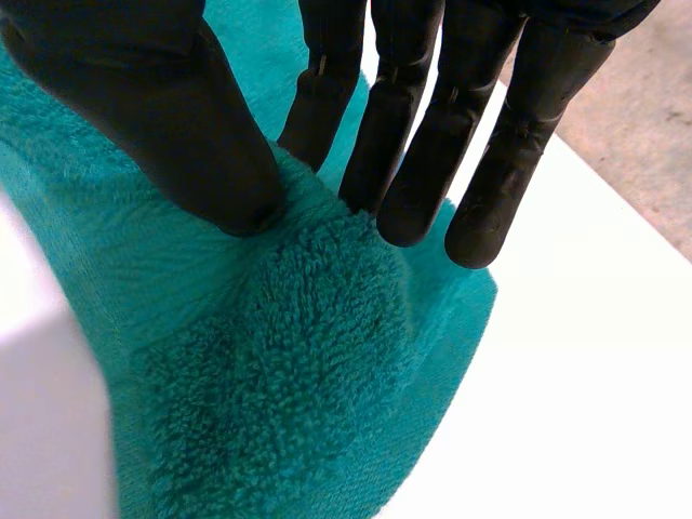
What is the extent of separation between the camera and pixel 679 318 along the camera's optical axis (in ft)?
1.210

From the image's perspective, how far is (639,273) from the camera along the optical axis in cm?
39.1

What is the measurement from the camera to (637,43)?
521mm

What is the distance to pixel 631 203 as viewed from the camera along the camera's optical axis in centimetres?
58.1

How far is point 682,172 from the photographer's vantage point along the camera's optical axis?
53.9 centimetres

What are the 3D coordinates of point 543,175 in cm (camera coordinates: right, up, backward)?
(19.8, 7.9, -41.8)

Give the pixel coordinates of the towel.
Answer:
[293, 358]

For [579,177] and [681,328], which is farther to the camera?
[579,177]

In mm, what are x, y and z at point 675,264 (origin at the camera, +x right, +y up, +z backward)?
(394, -10, -499)

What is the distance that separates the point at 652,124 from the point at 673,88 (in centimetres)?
4.5

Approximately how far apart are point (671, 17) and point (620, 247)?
12.11 inches

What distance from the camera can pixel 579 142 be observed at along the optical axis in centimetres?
59.1

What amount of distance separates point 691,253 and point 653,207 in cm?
7.8

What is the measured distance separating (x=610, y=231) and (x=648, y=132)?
220 mm

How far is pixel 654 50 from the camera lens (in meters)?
0.514

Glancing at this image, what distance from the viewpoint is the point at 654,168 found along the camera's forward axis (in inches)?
21.78
